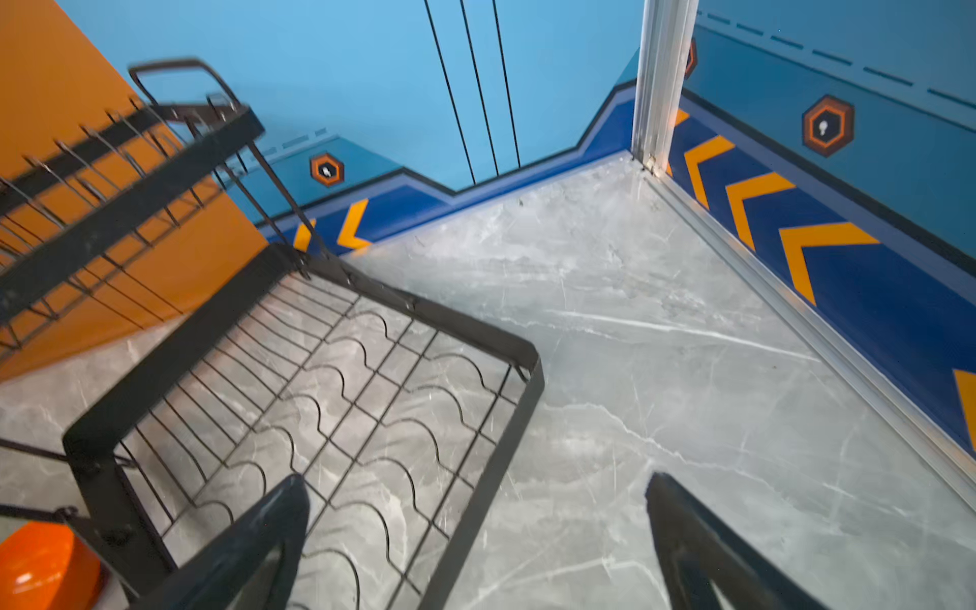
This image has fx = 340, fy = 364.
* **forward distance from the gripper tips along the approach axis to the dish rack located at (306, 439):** 19cm.
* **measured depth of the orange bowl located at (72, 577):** 28cm.
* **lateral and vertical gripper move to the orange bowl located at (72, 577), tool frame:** 33cm left, then 23cm down.
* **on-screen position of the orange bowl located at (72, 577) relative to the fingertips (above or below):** Below.
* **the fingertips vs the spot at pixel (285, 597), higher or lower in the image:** Higher.
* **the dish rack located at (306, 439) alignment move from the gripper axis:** 18cm left, then 19cm down.
